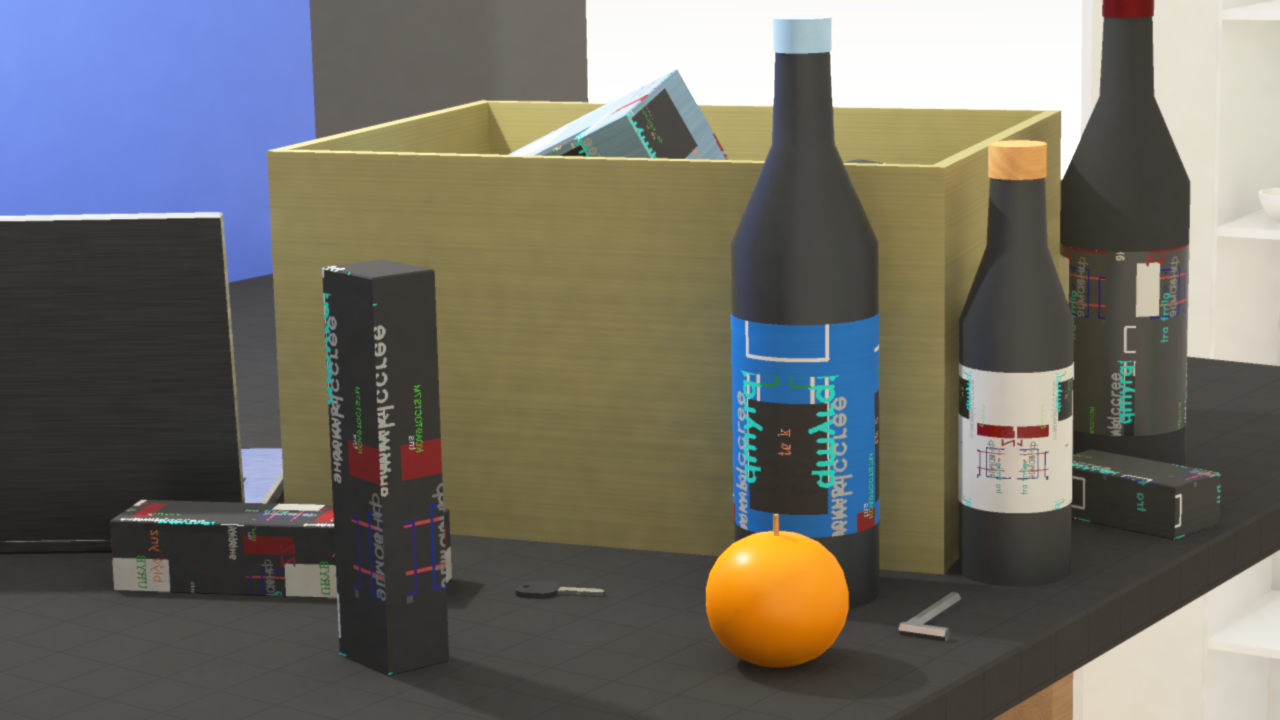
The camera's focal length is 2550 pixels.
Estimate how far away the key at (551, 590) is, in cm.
134.8
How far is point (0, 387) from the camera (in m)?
1.417
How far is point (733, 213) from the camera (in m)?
1.373
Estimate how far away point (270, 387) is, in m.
1.894
